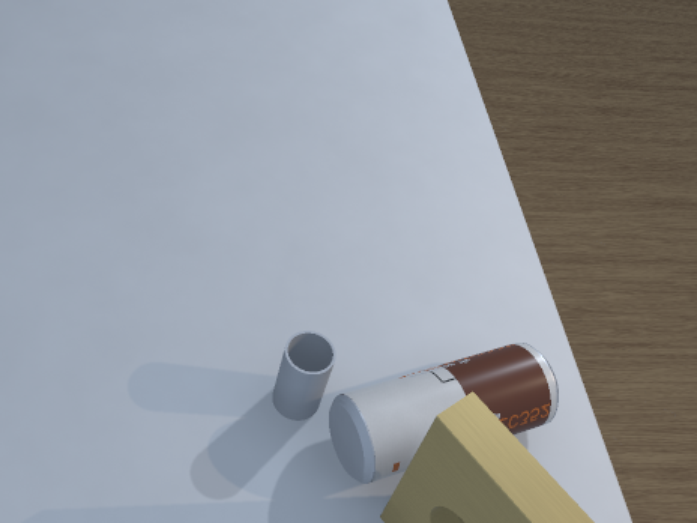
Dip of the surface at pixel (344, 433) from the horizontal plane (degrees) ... 90
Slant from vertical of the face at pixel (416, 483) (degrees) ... 0
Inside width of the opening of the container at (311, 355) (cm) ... 3
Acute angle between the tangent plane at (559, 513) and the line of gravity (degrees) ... 90
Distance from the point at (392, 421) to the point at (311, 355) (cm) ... 7
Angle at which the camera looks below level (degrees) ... 49
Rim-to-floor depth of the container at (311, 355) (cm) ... 5
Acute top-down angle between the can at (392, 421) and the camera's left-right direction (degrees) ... 25
